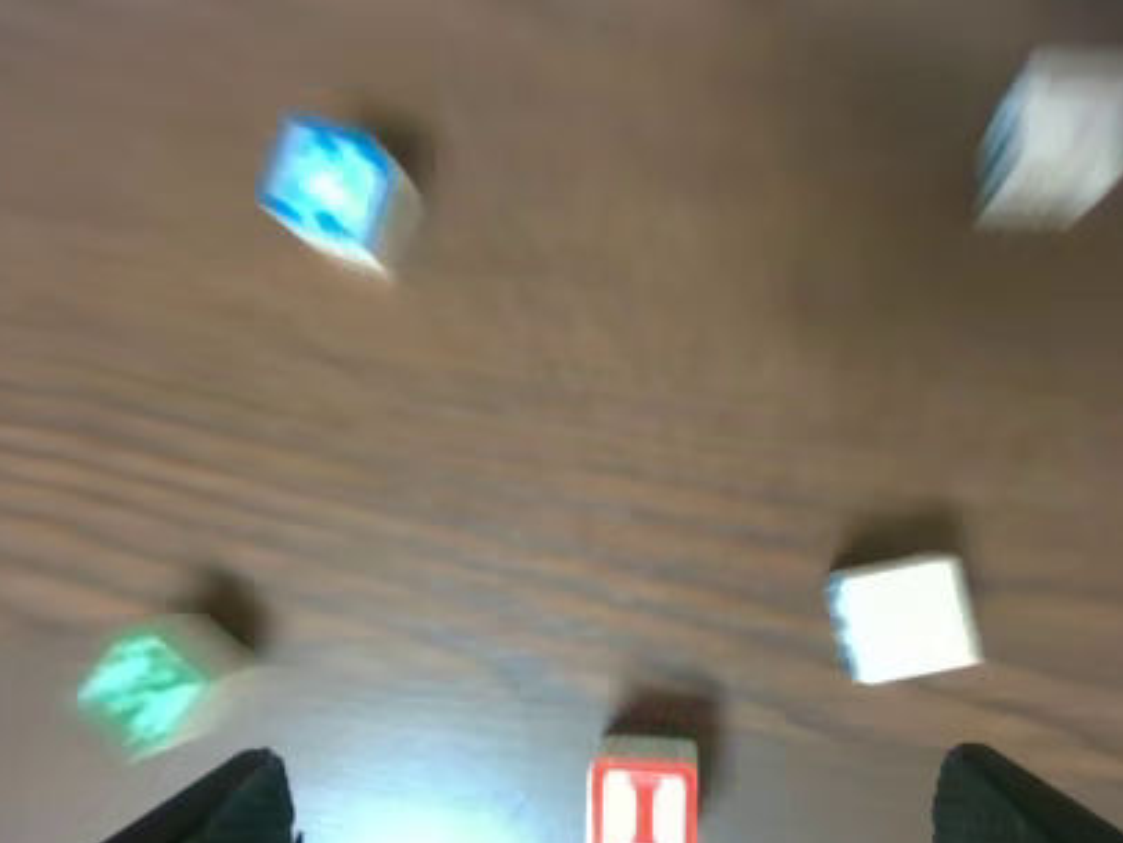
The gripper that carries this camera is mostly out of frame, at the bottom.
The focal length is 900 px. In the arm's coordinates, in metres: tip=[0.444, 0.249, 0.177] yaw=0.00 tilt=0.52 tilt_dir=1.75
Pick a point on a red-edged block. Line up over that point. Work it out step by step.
Red-edged block: at (643, 769)
Going straight down, the gripper lands at: (664, 652)
Error right in the picture ≈ -0.004 m
Error up in the picture ≈ -0.029 m
Picture right, in the arm's axes = (cos(yaw), sin(yaw)) = (cos(0.00), sin(0.00)) = (1.000, 0.000)
Picture up, in the arm's axes = (-sin(yaw), cos(yaw)) = (0.000, 1.000)
Move = error right × picture right + error up × picture up = -0.004 × (1.000, 0.000) + (-0.029) × (0.000, 1.000) = (-0.004, -0.029) m
Target = tip + move = (0.444, 0.249) + (-0.004, -0.029) = (0.440, 0.220) m
Distance to move = √((-0.004)² + (-0.029)²) = 0.029 m
Lined up already (within 0.02 m)? 0.029 ≥ 0.02, so no
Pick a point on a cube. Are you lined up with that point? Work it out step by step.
Cube: at (336, 189)
Going straight down, the gripper lands at: (664, 652)
Error right in the picture ≈ -0.095 m
Error up in the picture ≈ 0.137 m
Picture right, in the arm's axes = (cos(yaw), sin(yaw)) = (cos(0.00), sin(0.00)) = (1.000, 0.000)
Picture up, in the arm's axes = (-sin(yaw), cos(yaw)) = (0.000, 1.000)
Move = error right × picture right + error up × picture up = -0.095 × (1.000, 0.000) + 0.137 × (0.000, 1.000) = (-0.095, 0.137) m
Target = tip + move = (0.444, 0.249) + (-0.095, 0.137) = (0.349, 0.386) m
Distance to move = √((-0.095)² + 0.137²) = 0.167 m
Lined up (within 0.02 m)? 0.167 ≥ 0.02, so no
